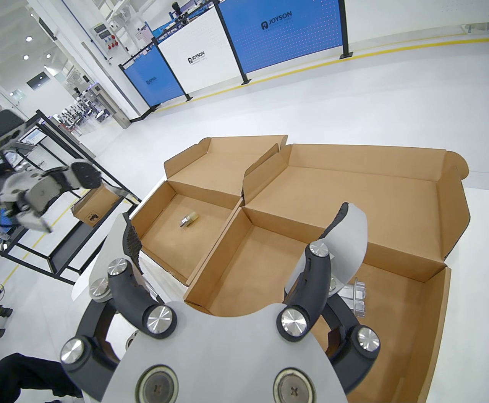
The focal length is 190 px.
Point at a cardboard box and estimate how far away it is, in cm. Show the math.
Pixel: (90, 209)
Opposite edges: (79, 219), (112, 187)
Apparent size = √((112 − 79)² + (219 − 187)²) = 46 px
Physical size ≈ 30.4 cm
Distance from the camera = focal length × physical size ÷ apparent size = 190 × 30.4 ÷ 46 = 125.6 cm
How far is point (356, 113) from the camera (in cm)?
148.8
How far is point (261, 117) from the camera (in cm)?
211.8
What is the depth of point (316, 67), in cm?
244.1
